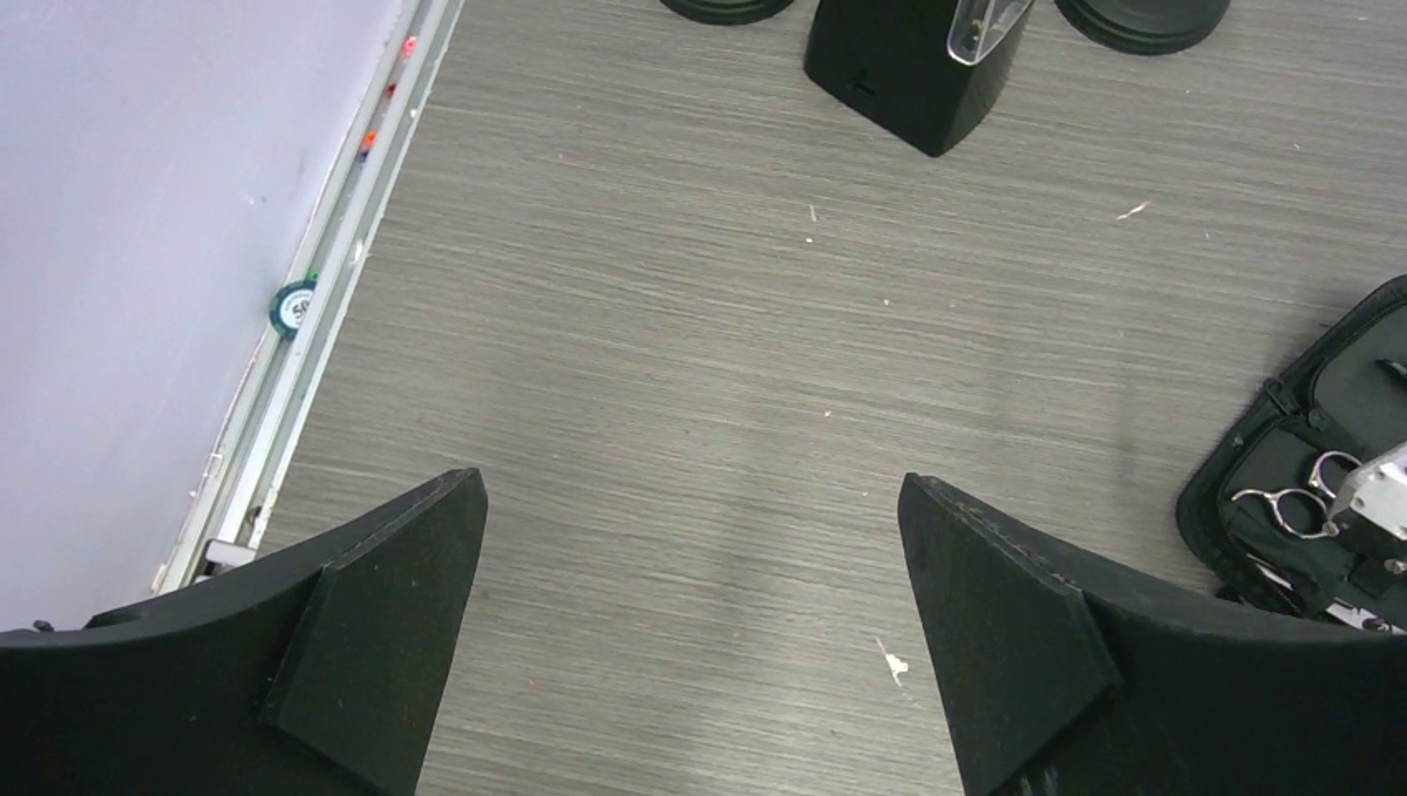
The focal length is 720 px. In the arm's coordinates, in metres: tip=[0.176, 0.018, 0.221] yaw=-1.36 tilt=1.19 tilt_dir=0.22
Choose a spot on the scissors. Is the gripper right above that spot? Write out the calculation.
Scissors: pixel (1316, 476)
Where the gripper would land: (696, 573)
Offset right in the picture: about 0.308 m
Offset up in the picture: about 0.045 m
Picture right, in the arm's axes = (cos(yaw), sin(yaw)) = (cos(-1.36), sin(-1.36)) = (0.209, -0.978)
Picture up, in the arm's axes = (-sin(yaw), cos(yaw)) = (0.978, 0.209)
Move = offset right * picture right + offset up * picture up = 0.308 * (0.209, -0.978) + 0.045 * (0.978, 0.209) = (0.108, -0.292) m
Goal = tip + move = (0.176, 0.018) + (0.108, -0.292) = (0.284, -0.274) m
Distance to move = sqrt(0.108^2 + (-0.292)^2) = 0.311 m
Lined up (within 0.02 m)? 0.311 >= 0.02, so no
